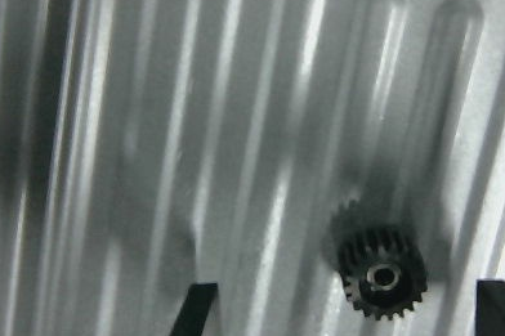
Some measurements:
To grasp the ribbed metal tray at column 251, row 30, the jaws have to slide left.
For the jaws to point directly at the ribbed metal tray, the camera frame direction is up.
